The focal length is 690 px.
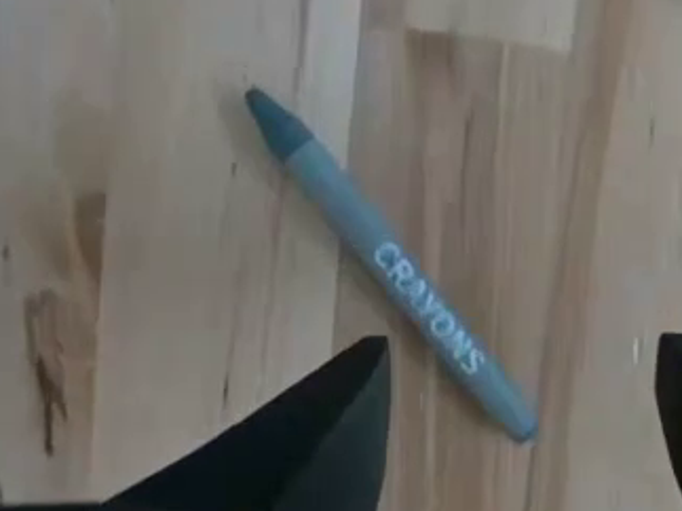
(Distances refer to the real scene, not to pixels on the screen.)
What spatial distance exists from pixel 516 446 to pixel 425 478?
20mm

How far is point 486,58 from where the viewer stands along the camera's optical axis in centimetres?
13.4

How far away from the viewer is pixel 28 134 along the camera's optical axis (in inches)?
5.30

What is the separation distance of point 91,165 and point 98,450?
0.176 feet

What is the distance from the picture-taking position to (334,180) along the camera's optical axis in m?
0.135

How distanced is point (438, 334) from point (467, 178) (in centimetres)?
3.2

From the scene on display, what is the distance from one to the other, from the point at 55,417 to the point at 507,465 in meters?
0.089

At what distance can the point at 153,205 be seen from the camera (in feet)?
0.447

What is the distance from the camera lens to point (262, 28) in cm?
13.3

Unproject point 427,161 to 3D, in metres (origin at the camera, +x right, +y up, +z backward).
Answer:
(0.018, 0.019, -0.136)

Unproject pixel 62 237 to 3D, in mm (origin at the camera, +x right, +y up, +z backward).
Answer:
(-50, 3, -136)

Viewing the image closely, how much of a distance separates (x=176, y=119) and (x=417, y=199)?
48 mm

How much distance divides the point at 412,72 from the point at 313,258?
0.136 ft

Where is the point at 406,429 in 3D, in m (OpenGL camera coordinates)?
(0.014, -0.036, -0.141)

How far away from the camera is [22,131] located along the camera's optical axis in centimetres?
13.5

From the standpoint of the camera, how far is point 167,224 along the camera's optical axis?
0.137 meters

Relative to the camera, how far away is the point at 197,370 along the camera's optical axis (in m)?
0.139

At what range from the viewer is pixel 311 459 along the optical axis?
69 millimetres
